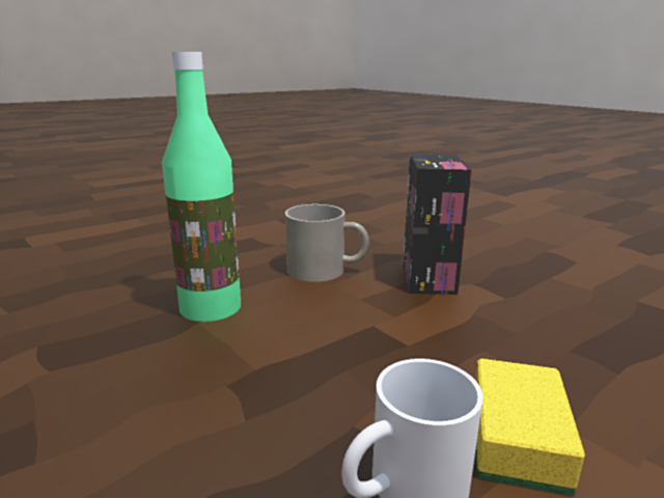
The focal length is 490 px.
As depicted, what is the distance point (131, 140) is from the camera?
183.3 cm

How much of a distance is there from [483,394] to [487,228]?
56.1 cm

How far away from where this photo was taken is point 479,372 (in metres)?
0.436

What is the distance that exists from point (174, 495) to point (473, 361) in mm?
314

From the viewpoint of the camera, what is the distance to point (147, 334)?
0.565 meters

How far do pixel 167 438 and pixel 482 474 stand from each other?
10.02 inches

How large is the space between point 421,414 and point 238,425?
0.158 meters

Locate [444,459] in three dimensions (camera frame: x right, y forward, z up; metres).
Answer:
(0.073, 0.322, -0.137)

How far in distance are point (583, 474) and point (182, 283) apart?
443mm

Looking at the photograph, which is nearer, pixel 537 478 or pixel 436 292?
pixel 537 478

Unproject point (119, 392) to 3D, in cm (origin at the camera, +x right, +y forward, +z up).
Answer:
(-20.1, 46.8, -13.6)

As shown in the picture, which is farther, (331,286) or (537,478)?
(331,286)

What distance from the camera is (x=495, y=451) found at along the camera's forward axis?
36.2 centimetres

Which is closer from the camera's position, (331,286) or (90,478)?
(90,478)

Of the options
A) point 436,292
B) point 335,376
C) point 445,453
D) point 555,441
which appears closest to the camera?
point 445,453

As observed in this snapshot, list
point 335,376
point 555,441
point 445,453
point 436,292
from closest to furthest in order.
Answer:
1. point 445,453
2. point 555,441
3. point 335,376
4. point 436,292

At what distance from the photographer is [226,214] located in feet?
1.853

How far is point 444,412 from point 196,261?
0.323 m

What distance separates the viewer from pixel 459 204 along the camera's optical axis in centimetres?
61.9

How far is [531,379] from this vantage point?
0.427 m

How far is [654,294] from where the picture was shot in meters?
0.670

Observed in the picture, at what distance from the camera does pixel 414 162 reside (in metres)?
0.639

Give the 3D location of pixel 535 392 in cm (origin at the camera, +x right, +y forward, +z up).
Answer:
(16.9, 41.0, -11.9)
